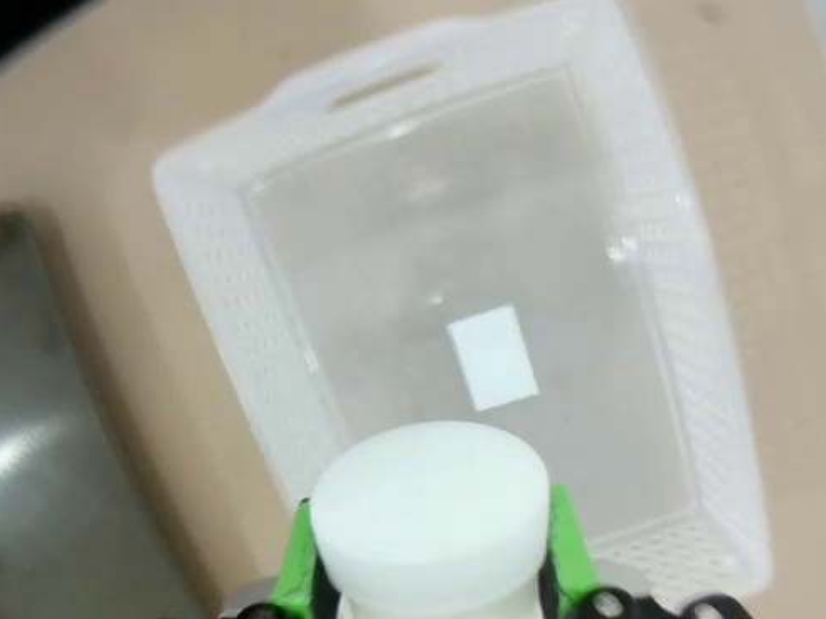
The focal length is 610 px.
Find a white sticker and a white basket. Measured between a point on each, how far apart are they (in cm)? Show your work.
White sticker: at (487, 342), depth ≈ 32.3 cm
White basket: at (480, 174), depth ≈ 30.1 cm
Offset across the image ≈ 8.6 cm
Depth offset = 32.3 − 30.1 = 2.2 cm
Total distance = √(offset across the image² + depth offset²) = √(8.6² + 2.2²) = 8.9 cm
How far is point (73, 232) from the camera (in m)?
0.32
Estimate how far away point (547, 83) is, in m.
0.28
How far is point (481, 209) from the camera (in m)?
0.31
